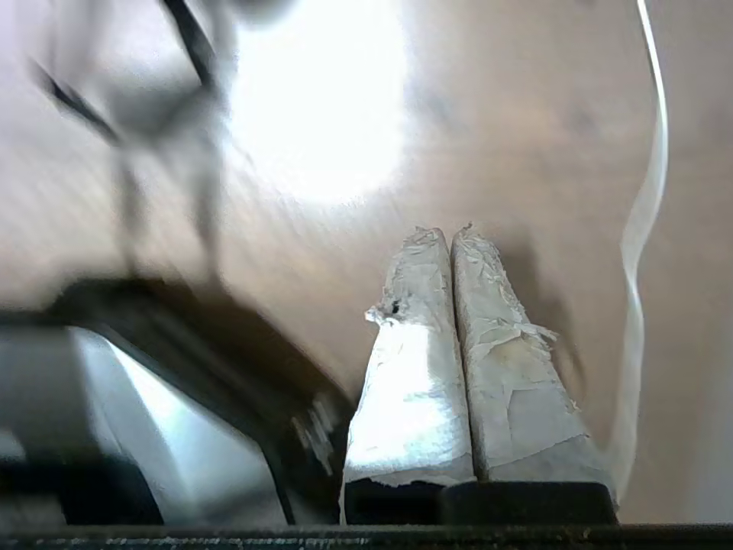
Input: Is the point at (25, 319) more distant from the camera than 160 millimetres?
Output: yes
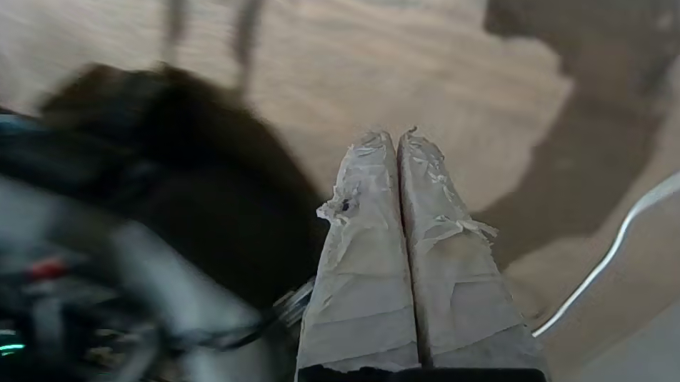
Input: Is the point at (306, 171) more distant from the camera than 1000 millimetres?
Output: no
